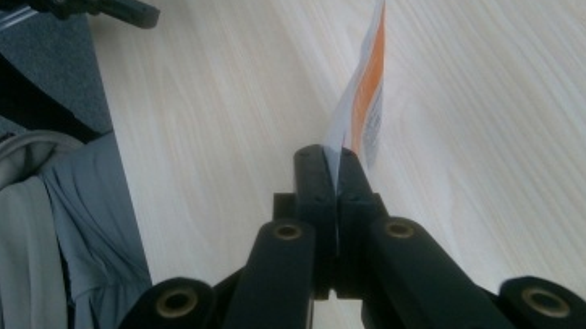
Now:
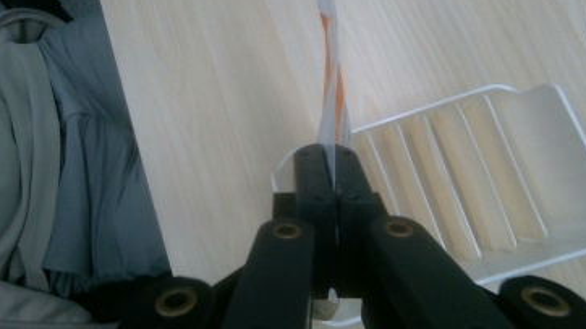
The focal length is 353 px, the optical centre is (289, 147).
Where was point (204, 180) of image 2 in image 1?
out of view
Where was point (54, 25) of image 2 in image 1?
[68, 145]
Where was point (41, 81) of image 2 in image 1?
[44, 239]
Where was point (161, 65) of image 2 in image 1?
[199, 232]
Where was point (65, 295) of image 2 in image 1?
out of view
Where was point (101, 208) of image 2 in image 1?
out of view
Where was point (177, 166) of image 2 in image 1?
out of view
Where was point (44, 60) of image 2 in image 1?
[49, 205]
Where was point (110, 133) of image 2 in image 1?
[132, 303]
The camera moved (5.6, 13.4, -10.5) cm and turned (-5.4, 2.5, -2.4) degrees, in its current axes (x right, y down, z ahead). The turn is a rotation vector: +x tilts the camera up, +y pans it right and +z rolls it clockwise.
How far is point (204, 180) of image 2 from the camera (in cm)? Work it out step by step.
Same point in image 1: out of view, so can't triangulate
Estimated depth ≈ 37.5 cm
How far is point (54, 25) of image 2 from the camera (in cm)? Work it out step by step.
Same point in image 1: (68, 145)
Lens distortion: small
Without the rotation = (68, 145) rotated by (5.4, -2.5, 2.4) degrees = (45, 101)
Shift in y = 101 − 25 = 76 px
Pixels from centre = 101 − 147 = -46 px
Depth = (focal length × move down − pixels from centre × move ahead) ÷ shift = (353 × 13.4 − (-46) × (-10.5)) ÷ 76 = (4730.2 − 483) ÷ 76 = 4247.2 ÷ 76 = 55.9 cm
